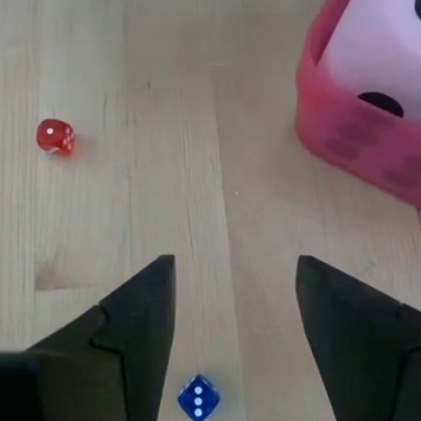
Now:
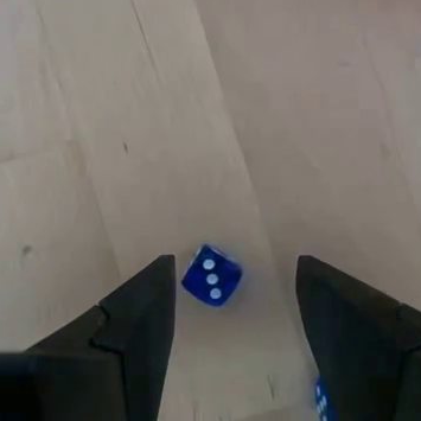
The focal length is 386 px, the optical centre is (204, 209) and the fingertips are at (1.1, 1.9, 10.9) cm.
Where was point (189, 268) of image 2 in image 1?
[184, 389]
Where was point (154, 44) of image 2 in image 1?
[195, 232]
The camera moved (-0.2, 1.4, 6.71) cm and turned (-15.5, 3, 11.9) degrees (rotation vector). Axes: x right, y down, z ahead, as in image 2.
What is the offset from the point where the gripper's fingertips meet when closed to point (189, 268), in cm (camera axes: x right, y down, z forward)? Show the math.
Match in image 1: (184, 389)
Lens distortion: small
Corrected for the turn = (184, 389) rotated by (15.5, -3, -11.9) degrees = (190, 277)
Shift in y = 277 - 268 = 9 px, too small to triangulate
Estimated depth ≈ 11.0 cm
Right of the camera = (x - centre x) · depth / focal length = (189 - 204) · 11.0 / 386 = -0.4 cm
Down from the camera = (y - centre y) · depth / focal length = (268 - 209) · 11.0 / 386 = 1.7 cm
Offset = (right, down, depth) - fingertips = (-0.4, 1.7, 11.0) - (1.1, 1.9, 10.9) = (-1.5, -0.2, 0.1) cm
If I closed now, would that point be between the fingertips? yes
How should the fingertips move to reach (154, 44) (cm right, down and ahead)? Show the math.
Match in image 1: (195, 232)
Lens distortion: small
Corrected for the turn = (195, 232) rotated by (15.5, -3, -11.9) degrees = (168, 131)
Shift in y = 131 - 44 = 87 px
Pixels from centre = 131 - 209 = -78 px
Depth = (focal length · move down - pixels from centre · move ahead) / shift = (386 · 1.4 - (-78) · 6.71) / 87 = (540.4 - (-523.38)) / 87 = 1063.78 / 87 = 12.2 cm
Right of the camera = (x - centre x) · depth / focal length = (154 - 204) · 12.2 / 386 = -1.6 cm
Down from the camera = (y - centre y) · depth / focal length = (44 - 209) · 12.2 / 386 = -5.2 cm
Offset = (right, down, depth) - fingertips = (-1.6, -5.2, 12.2) - (1.1, 1.9, 10.9) = (-2.7, -7.1, 1.3) cm
If I closed now, would that point be between the fingertips? no
